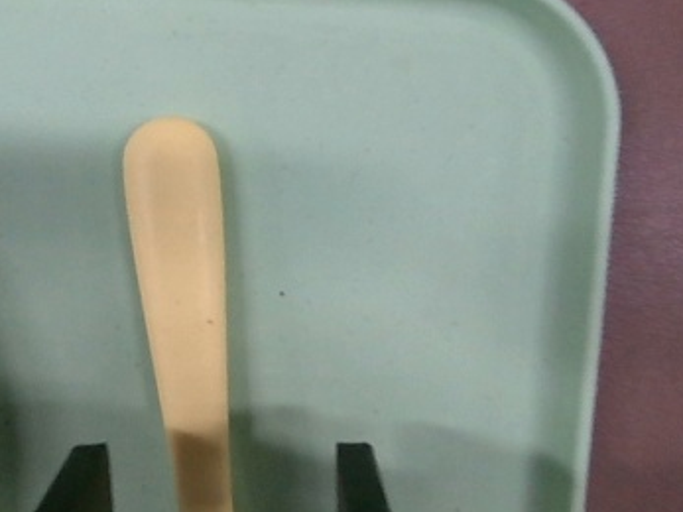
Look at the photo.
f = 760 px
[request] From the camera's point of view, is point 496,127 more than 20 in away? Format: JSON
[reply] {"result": false}
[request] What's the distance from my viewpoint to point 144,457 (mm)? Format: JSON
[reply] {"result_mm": 180}
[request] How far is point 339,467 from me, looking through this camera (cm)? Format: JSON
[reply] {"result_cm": 14.9}
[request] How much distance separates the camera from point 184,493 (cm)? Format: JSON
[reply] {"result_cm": 16.8}
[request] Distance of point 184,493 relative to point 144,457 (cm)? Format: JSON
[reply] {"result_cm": 1.7}
